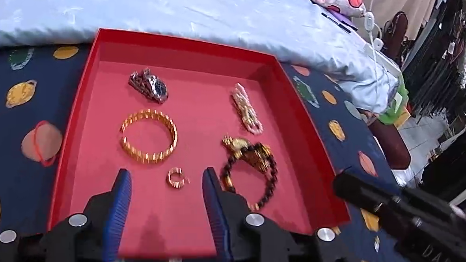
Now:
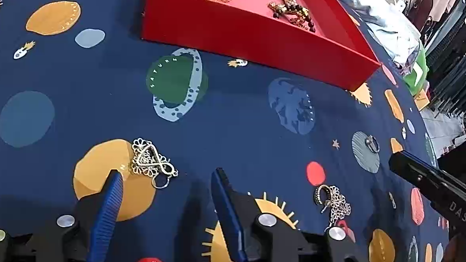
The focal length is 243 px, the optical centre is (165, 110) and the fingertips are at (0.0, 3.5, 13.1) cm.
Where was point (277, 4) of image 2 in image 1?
[233, 140]
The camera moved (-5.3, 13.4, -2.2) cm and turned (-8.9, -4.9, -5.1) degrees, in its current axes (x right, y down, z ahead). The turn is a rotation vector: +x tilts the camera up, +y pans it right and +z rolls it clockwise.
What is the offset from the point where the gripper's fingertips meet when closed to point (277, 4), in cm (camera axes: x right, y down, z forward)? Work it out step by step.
In image 1: (233, 140)
Lens distortion: too large to triangulate
Depth by eye ≈ 26.6 cm
Right of the camera ≈ 14.3 cm
Down from the camera ≈ -13.5 cm
From the fingertips = (right, down, depth) - fingertips = (14.3, -13.5, 26.6) - (0.0, 3.5, 13.1) = (14.3, -17.0, 13.5) cm
Would the fingertips close on that exact spot? no
